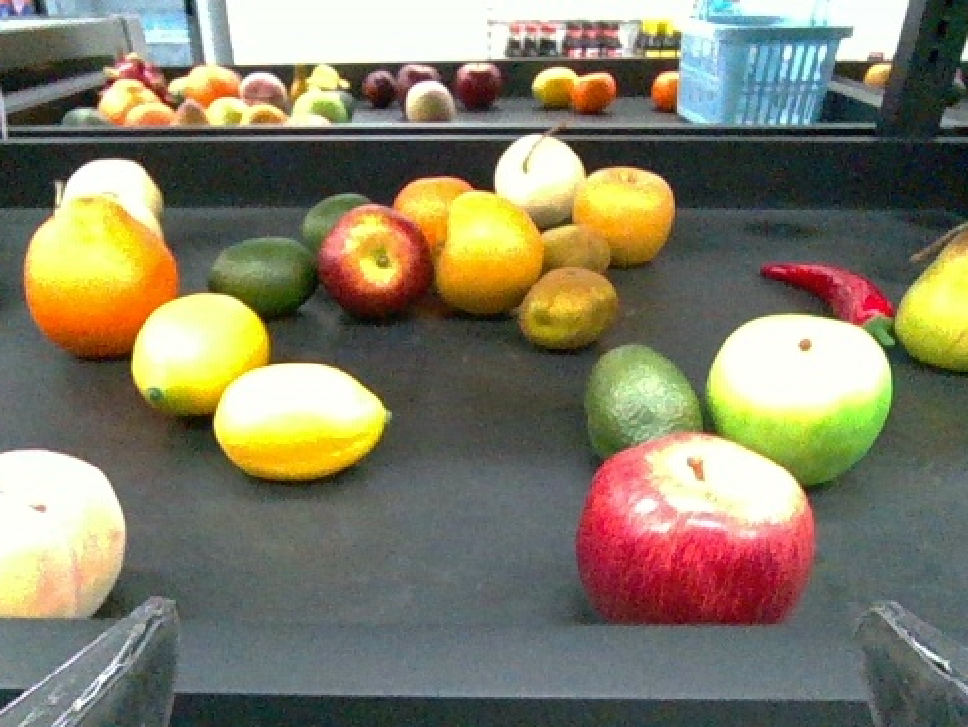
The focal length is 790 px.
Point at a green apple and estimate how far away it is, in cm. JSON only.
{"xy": [796, 383], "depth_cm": 36.2}
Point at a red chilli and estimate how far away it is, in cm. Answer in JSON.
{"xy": [850, 294], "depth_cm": 57.9}
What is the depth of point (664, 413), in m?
0.373
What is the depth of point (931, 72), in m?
0.881
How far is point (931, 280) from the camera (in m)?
0.504
